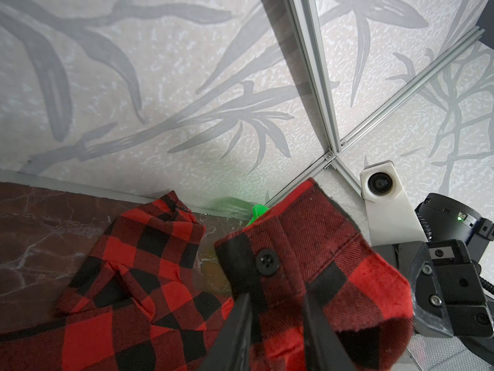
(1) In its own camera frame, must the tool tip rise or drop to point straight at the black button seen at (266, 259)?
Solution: up
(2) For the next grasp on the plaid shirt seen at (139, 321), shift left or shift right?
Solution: left
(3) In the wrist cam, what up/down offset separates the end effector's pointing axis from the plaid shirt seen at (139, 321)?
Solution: down 15 centimeters
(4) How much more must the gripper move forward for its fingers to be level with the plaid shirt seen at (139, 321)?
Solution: 9 centimeters
